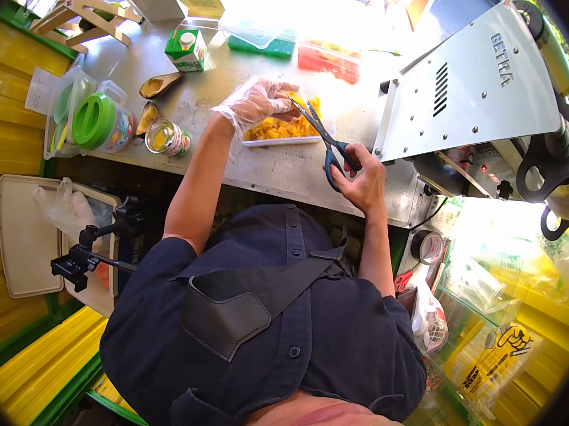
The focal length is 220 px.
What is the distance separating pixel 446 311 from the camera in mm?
583

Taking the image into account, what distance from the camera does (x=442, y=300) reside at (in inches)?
21.87

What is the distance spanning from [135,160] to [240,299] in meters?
0.483

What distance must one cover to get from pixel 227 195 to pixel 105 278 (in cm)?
87.6

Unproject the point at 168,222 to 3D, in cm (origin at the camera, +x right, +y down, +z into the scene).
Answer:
(-20.4, 1.9, 35.1)

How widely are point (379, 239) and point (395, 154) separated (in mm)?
180

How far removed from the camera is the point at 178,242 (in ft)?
1.065

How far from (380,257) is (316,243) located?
0.139 m

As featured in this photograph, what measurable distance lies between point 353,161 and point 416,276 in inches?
17.19

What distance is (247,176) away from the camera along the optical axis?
499 mm

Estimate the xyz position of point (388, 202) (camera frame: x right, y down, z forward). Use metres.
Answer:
(0.272, -0.025, 0.529)

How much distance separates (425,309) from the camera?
501 millimetres

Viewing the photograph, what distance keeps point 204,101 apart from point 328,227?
100.1cm

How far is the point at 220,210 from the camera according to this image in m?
1.353

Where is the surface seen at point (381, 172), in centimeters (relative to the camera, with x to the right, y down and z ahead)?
(18.3, -7.3, 37.8)

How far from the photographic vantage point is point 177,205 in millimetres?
342

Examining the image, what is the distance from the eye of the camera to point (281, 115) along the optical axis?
37.6 centimetres

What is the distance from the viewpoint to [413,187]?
532mm
